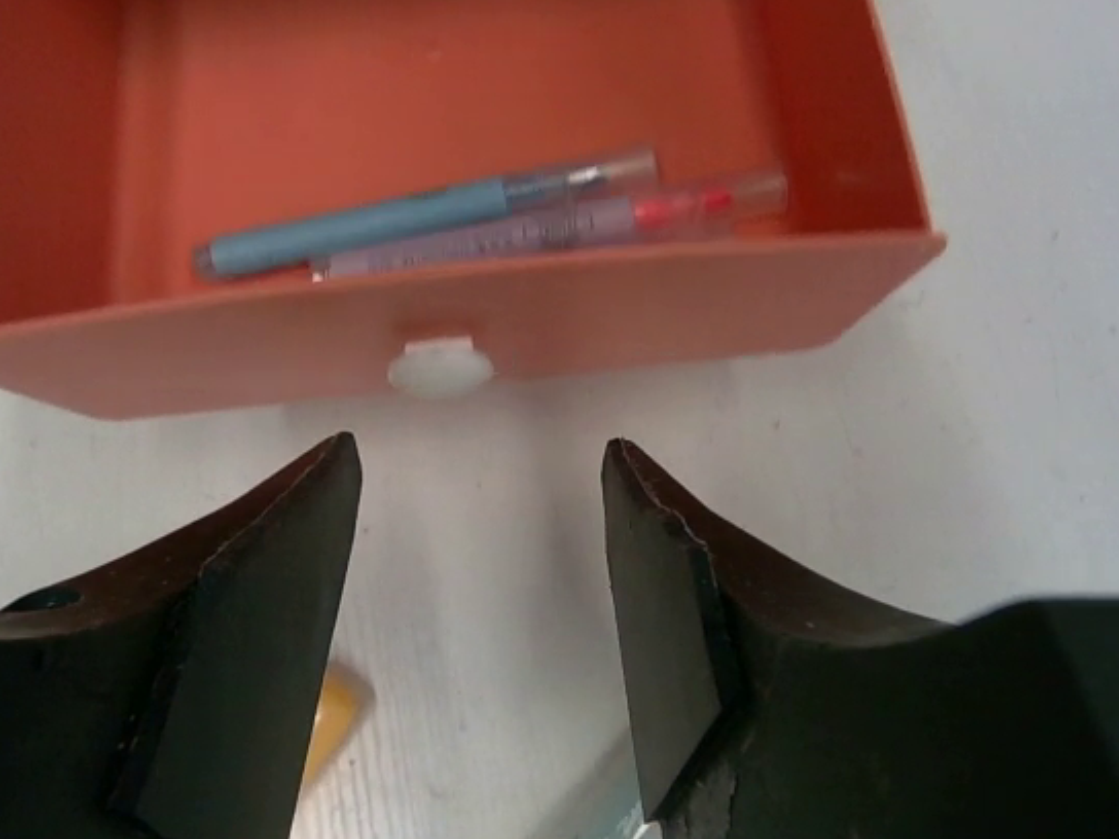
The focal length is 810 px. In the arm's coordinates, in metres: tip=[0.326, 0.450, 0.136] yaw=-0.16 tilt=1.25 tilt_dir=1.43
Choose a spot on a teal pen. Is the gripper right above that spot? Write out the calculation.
Teal pen: pixel (268, 247)
Where the gripper would land: (513, 546)
Offset right in the picture: about -0.055 m
Offset up in the picture: about 0.058 m
Picture right, in the arm's axes = (cos(yaw), sin(yaw)) = (cos(-0.16), sin(-0.16)) = (0.987, -0.159)
Picture up, in the arm's axes = (-sin(yaw), cos(yaw)) = (0.159, 0.987)
Move = offset right * picture right + offset up * picture up = -0.055 * (0.987, -0.159) + 0.058 * (0.159, 0.987) = (-0.045, 0.066) m
New position = tip + move = (0.326, 0.450) + (-0.045, 0.066) = (0.281, 0.516) m
Distance to move = sqrt((-0.045)^2 + 0.066^2) = 0.080 m
Lined up (within 0.02 m)? 0.080 >= 0.02, so no
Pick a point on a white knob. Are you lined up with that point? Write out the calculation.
White knob: pixel (437, 367)
Where the gripper would land: (513, 546)
Offset right in the picture: about -0.009 m
Offset up in the picture: about 0.020 m
Picture right, in the arm's axes = (cos(yaw), sin(yaw)) = (cos(-0.16), sin(-0.16)) = (0.987, -0.159)
Picture up, in the arm's axes = (-sin(yaw), cos(yaw)) = (0.159, 0.987)
Move = offset right * picture right + offset up * picture up = -0.009 * (0.987, -0.159) + 0.020 * (0.159, 0.987) = (-0.006, 0.021) m
New position = tip + move = (0.326, 0.450) + (-0.006, 0.021) = (0.320, 0.471) m
Distance to move = sqrt((-0.006)^2 + 0.021^2) = 0.022 m
Lined up (within 0.02 m)? 0.022 >= 0.02, so no
